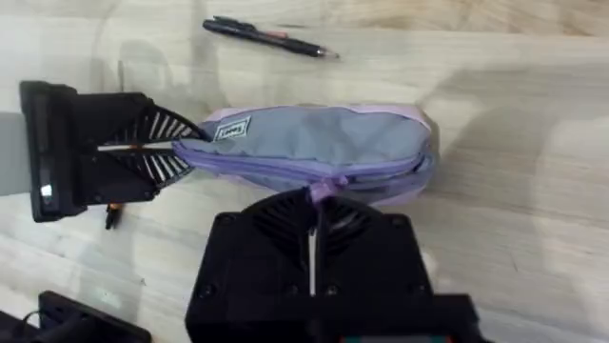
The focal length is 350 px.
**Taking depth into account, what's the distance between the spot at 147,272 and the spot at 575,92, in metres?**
~0.477 m.

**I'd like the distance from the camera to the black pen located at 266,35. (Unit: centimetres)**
~33.0 cm.

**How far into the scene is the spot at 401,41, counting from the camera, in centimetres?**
~29.7 cm.

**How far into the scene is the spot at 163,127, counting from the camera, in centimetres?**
~29.4 cm.

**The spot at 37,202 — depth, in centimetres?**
~24.9 cm.

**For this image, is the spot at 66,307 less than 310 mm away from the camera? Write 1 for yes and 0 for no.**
0

